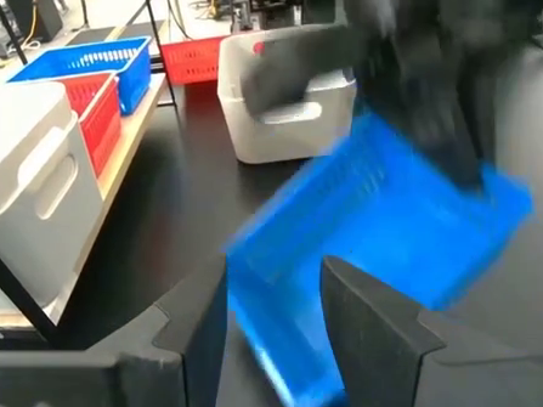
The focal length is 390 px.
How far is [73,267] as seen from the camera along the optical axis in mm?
286

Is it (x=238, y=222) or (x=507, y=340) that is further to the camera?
(x=238, y=222)

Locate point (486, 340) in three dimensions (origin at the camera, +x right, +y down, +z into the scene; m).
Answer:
(0.034, 0.022, 0.065)

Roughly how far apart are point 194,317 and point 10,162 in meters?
0.20

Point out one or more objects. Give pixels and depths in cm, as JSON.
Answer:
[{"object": "basket", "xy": [382, 229], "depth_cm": 23.3}]

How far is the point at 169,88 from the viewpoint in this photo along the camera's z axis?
1.897 ft

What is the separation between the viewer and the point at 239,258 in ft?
0.79

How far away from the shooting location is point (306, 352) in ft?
0.73

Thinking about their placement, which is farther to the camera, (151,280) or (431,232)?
(151,280)

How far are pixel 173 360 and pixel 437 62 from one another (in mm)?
182

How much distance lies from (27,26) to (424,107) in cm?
380.9

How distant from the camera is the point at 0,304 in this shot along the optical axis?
0.24 meters

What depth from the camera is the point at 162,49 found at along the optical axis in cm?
54.5

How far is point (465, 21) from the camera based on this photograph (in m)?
0.19

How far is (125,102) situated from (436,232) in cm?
37.4

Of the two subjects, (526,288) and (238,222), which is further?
(238,222)

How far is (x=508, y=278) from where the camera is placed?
0.30 metres

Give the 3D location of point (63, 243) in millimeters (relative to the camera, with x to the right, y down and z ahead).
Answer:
(-150, 29, 271)
